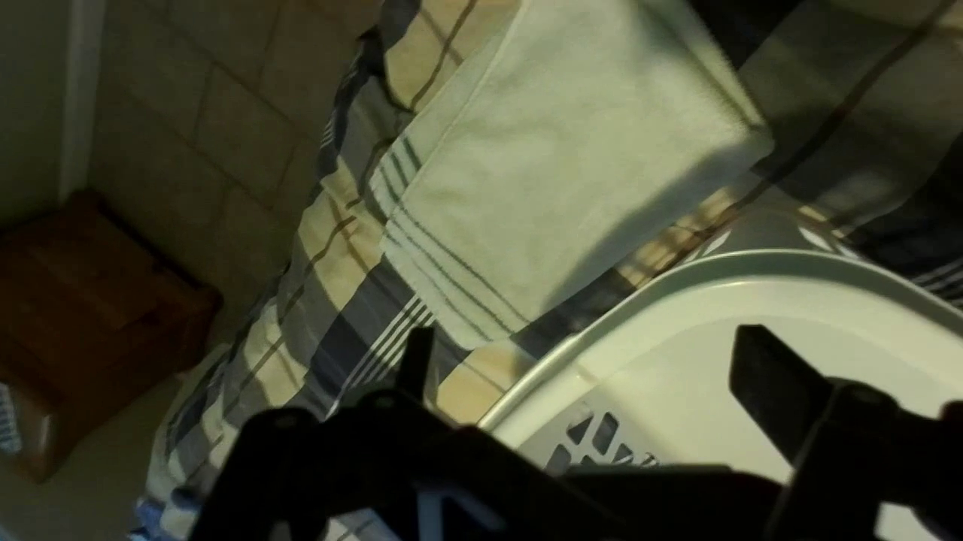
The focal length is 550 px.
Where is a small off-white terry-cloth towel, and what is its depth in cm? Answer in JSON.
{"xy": [590, 126], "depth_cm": 46.1}
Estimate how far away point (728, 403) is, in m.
0.57
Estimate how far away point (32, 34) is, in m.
1.53
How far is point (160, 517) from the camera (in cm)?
130.5
